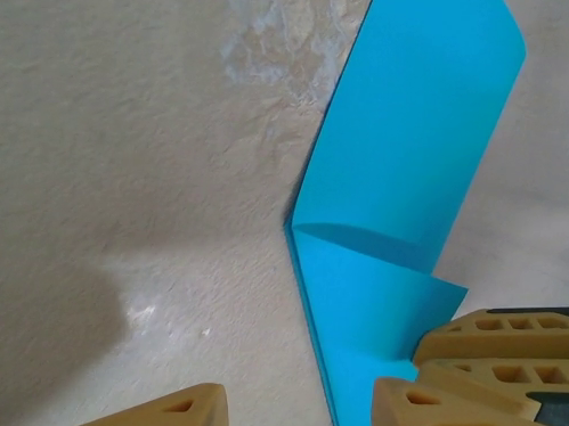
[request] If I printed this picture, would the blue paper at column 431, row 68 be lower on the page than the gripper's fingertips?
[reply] No
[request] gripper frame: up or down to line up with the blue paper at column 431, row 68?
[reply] Up
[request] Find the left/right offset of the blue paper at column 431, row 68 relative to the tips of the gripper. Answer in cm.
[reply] Right: 4.6 cm
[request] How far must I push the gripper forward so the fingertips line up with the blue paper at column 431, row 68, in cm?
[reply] 9.0 cm
